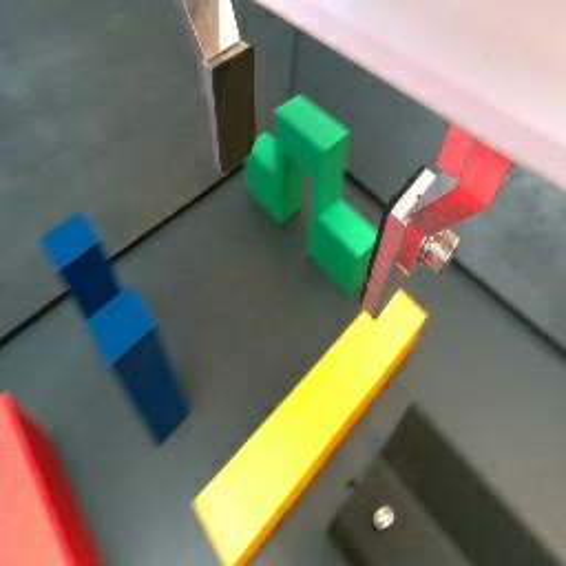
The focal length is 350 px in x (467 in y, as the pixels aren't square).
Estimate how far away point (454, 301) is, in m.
0.332
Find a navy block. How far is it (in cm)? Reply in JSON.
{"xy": [127, 334], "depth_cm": 19.7}
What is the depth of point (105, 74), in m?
0.335
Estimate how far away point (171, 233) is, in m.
0.372
